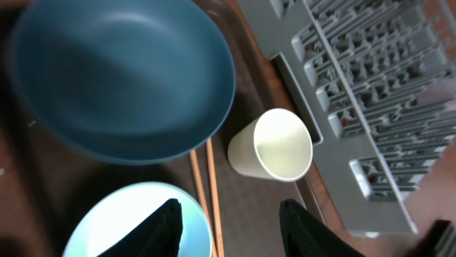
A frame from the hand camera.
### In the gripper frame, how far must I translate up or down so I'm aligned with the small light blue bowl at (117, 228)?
You need 112 mm down.

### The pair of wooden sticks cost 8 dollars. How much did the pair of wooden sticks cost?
8 dollars

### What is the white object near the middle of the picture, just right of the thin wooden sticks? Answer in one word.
Cup

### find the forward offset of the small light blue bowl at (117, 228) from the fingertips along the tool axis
The small light blue bowl at (117, 228): 87 mm.

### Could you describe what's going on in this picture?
A dark blue bowl, a light blue bowl, a white cup and a pair of thin wooden sticks sit on a dark brown surface. A grey rack with rows of prongs stands at the upper right. Two black gripper fingers reach in from the bottom edge.

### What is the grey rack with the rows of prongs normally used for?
It is normally used for holding dishes while they dry.

